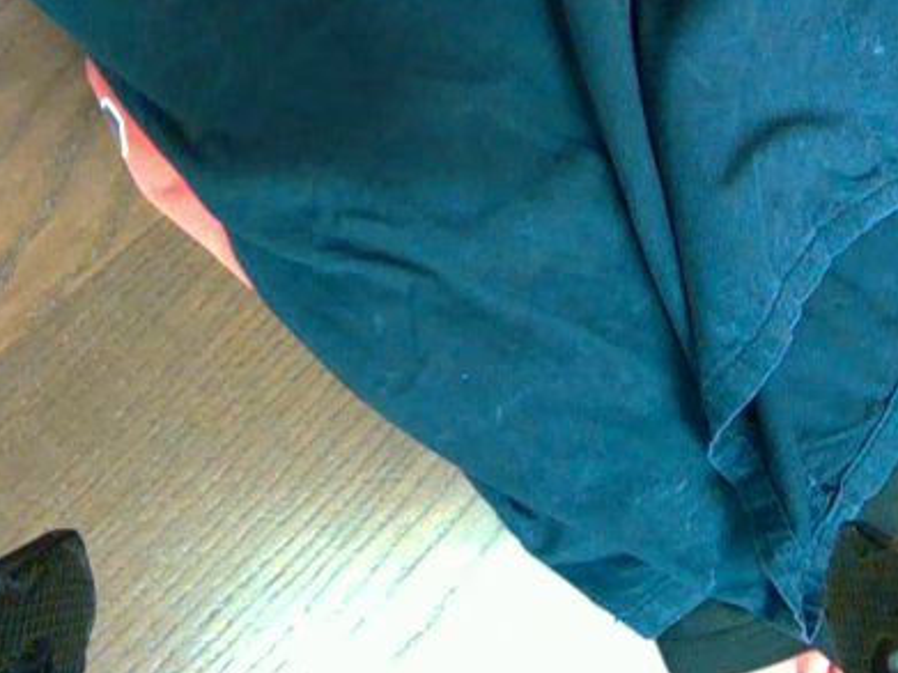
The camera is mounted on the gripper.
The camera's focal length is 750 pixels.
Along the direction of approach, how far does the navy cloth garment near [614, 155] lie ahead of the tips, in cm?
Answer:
14.4 cm
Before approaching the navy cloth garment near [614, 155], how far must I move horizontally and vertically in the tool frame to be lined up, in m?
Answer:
0.046 m right, 0.024 m up
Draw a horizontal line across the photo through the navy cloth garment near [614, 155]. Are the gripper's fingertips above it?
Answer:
no
